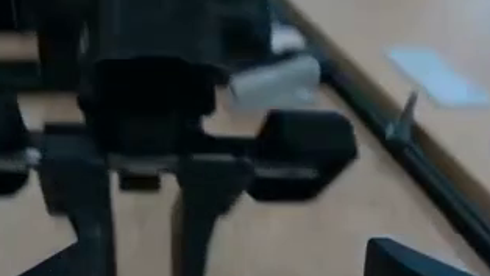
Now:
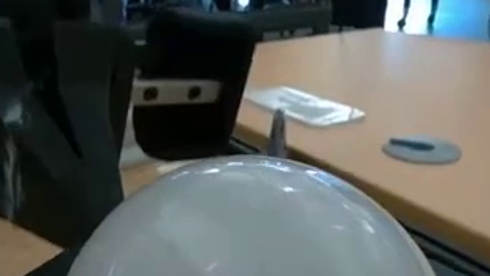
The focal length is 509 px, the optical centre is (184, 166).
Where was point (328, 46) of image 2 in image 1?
[488, 1]
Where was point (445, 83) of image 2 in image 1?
out of view
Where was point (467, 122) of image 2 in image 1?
out of view
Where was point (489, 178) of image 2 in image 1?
out of view
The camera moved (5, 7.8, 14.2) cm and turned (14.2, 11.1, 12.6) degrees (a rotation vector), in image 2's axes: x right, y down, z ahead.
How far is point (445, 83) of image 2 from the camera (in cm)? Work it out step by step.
Same point in image 1: out of view, so can't triangulate
Depth: about 75.0 cm
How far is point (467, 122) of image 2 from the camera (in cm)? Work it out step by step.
Same point in image 1: out of view, so can't triangulate
Depth: about 58.3 cm
